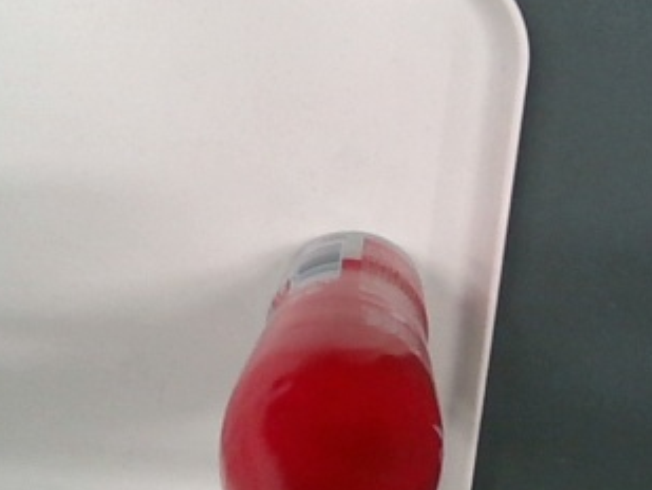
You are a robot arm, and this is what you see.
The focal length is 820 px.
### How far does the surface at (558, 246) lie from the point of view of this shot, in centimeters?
29.0 cm

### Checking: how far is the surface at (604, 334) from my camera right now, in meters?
0.298 m

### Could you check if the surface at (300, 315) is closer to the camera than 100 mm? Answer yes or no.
no

